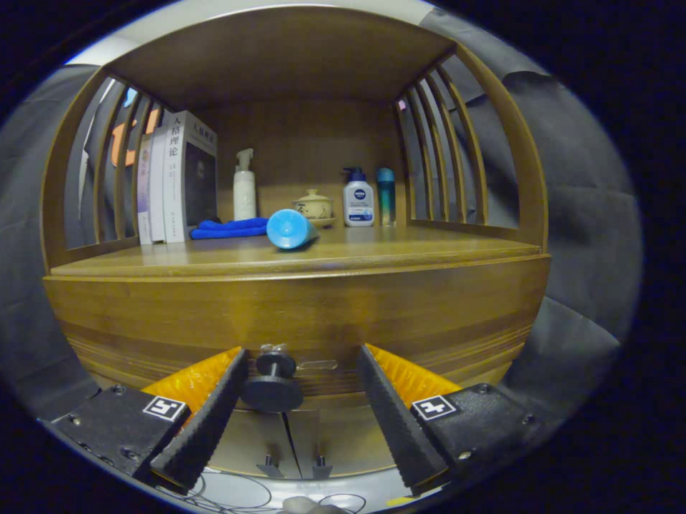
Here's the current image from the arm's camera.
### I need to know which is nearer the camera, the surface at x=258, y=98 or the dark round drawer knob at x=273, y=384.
The dark round drawer knob at x=273, y=384 is the nearer one.

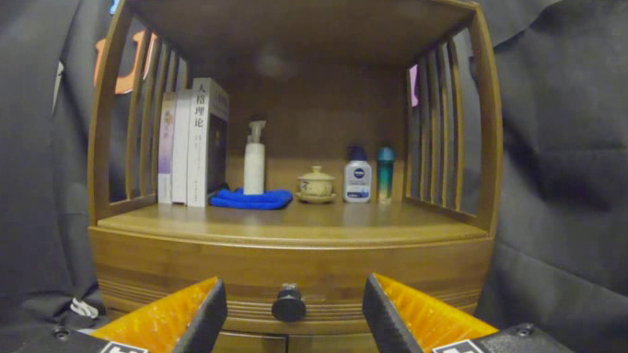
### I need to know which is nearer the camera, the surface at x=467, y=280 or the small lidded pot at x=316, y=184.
The surface at x=467, y=280 is the nearer one.

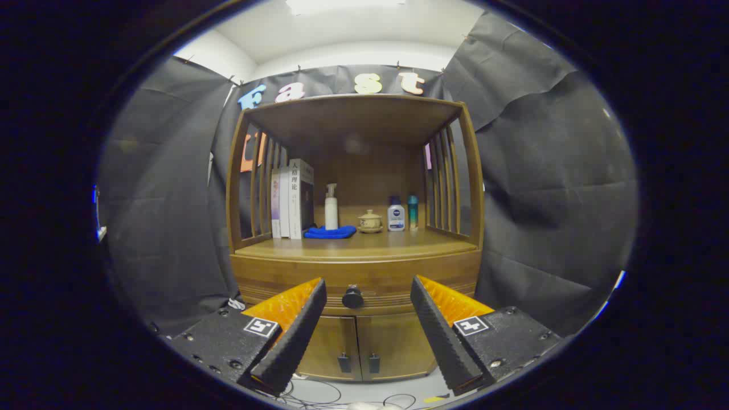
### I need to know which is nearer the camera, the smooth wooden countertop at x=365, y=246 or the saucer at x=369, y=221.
The smooth wooden countertop is the nearer one.

